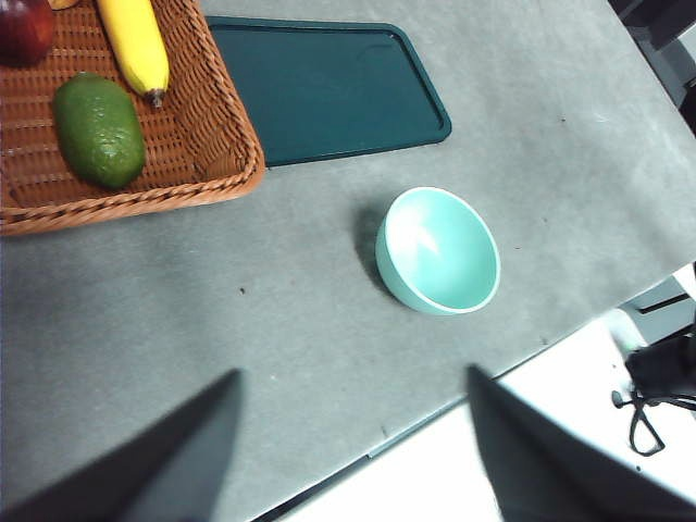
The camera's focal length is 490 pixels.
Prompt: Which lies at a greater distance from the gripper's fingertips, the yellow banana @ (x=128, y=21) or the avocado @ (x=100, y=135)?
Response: the yellow banana

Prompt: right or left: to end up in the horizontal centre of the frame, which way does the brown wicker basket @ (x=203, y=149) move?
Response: right

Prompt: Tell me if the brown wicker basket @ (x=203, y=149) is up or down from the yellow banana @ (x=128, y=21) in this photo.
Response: down

